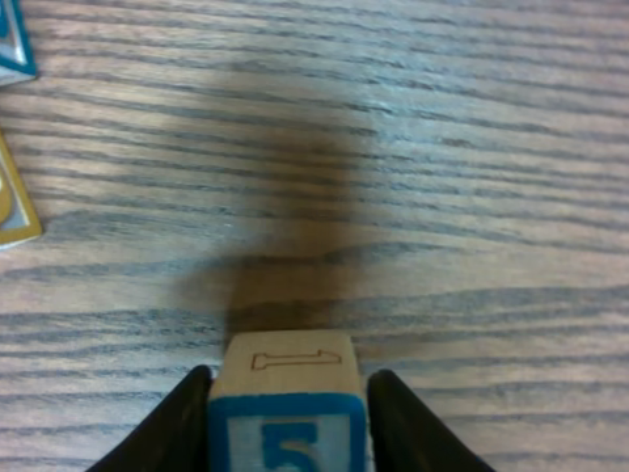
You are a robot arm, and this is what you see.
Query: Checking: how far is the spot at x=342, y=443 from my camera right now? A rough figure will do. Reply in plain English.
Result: Estimated at 75 mm.
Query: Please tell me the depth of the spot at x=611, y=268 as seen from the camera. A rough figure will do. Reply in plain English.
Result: It's about 108 mm away.
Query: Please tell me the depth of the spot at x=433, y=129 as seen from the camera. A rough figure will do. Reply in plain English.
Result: Looks like 101 mm.
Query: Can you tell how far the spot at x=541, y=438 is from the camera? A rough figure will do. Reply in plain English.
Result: The camera is 115 mm from the spot at x=541, y=438.
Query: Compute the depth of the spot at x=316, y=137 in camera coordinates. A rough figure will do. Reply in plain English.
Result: 101 mm, roughly.
